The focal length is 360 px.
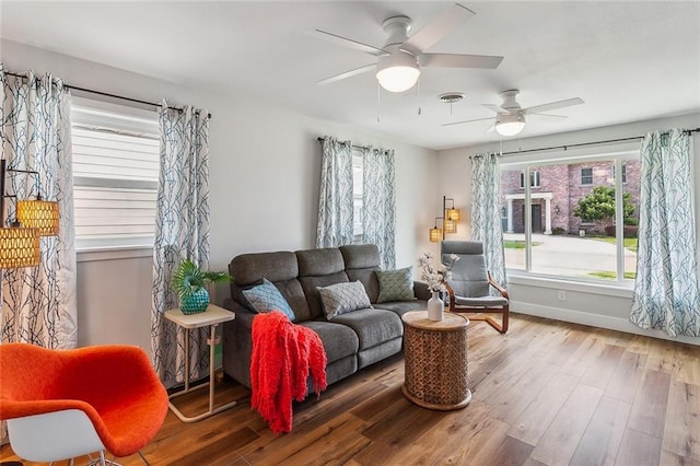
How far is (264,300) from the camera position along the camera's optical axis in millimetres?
2820

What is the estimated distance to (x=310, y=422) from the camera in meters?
2.39

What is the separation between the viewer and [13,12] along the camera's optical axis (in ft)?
6.31

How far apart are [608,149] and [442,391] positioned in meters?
3.72

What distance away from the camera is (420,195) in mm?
5598

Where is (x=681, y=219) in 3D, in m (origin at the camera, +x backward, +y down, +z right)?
(-3.80, -0.15, 3.53)

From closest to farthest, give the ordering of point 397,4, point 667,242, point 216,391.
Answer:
point 397,4 → point 216,391 → point 667,242

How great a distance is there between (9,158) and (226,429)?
7.13 ft

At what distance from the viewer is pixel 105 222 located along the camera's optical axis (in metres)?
2.67

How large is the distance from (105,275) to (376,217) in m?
3.02

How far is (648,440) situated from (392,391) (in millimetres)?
1623

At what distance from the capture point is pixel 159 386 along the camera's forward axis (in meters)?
1.81

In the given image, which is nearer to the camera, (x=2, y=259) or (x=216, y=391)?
(x=2, y=259)

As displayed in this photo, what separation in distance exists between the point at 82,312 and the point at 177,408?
37.6 inches

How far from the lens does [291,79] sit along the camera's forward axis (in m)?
2.88

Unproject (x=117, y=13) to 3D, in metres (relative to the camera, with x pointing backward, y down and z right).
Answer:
(-1.94, -1.19, -1.26)

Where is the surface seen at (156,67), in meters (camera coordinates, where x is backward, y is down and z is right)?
(-2.65, -1.22, -1.43)

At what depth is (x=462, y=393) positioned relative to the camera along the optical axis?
2.61 m

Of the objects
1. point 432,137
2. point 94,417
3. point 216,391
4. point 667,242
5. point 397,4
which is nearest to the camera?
point 94,417

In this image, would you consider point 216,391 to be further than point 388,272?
No

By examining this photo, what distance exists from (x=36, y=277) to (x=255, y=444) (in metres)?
1.73

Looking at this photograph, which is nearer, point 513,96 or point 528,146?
point 513,96

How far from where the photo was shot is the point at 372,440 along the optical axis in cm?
221
